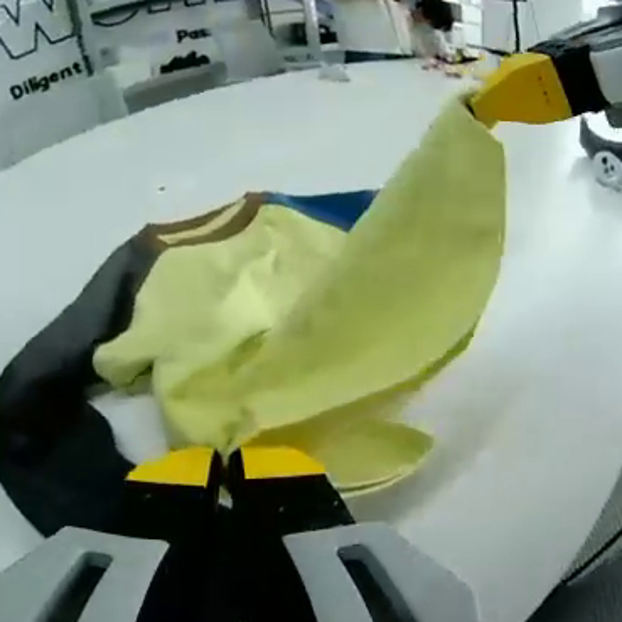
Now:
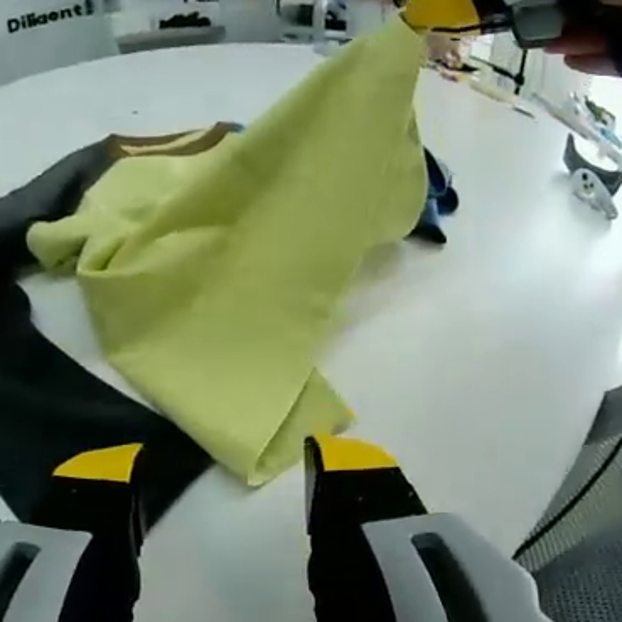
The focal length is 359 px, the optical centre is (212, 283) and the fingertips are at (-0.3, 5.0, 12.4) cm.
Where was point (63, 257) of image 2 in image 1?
[132, 377]
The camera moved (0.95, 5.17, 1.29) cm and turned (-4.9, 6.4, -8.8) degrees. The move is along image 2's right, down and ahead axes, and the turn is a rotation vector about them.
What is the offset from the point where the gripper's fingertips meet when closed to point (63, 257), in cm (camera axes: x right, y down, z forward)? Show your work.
In image 1: (132, 377)
Lens distortion: too large to triangulate
Depth ≈ 22.3 cm
Right of the camera ≈ -9.9 cm
Down from the camera ≈ -1.8 cm
From the fingertips = (right, down, depth) − fingertips = (-9.9, -1.8, 22.3) − (-0.3, 5.0, 12.4) = (-9.6, -6.8, 9.9) cm
Would closing now pinch that exact spot? no
